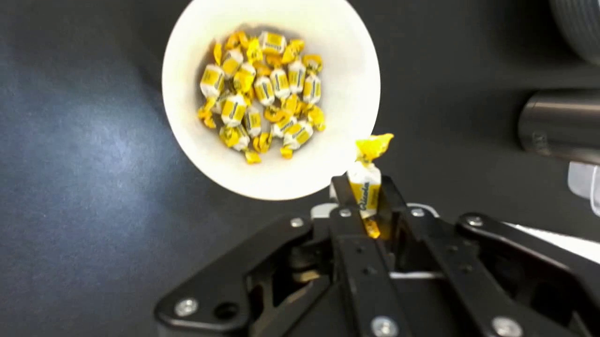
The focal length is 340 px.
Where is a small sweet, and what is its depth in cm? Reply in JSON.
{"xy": [298, 132], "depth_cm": 31.0}
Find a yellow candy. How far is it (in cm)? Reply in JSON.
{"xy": [234, 106], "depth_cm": 29.0}
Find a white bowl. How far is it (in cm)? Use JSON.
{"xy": [324, 21], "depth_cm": 27.2}
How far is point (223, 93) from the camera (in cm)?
29.6
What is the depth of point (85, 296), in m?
0.309
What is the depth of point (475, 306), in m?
0.075
